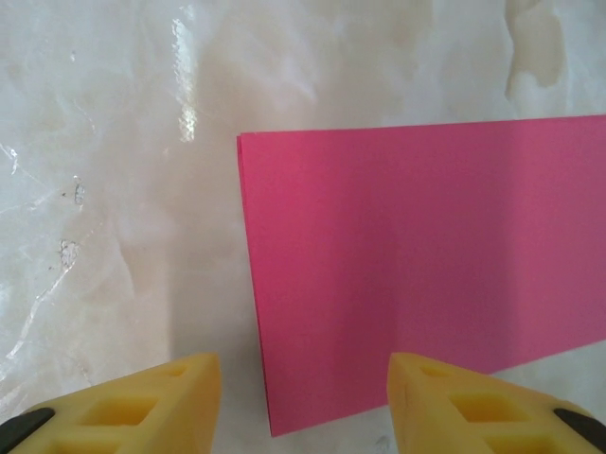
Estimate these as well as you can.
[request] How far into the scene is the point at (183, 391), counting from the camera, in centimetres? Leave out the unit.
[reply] 7.0
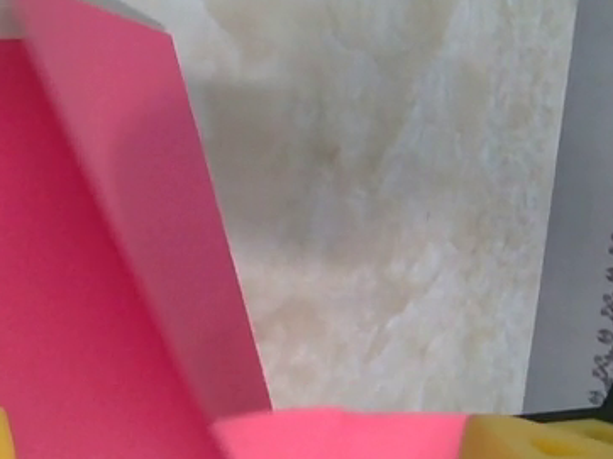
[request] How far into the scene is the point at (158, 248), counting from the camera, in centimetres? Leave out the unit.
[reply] 20.9
